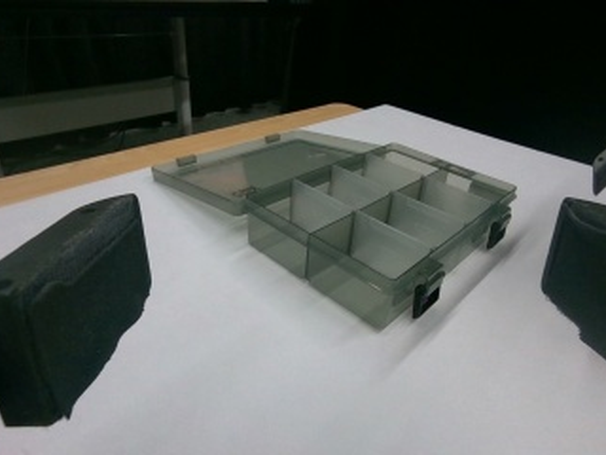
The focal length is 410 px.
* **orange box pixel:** not visible
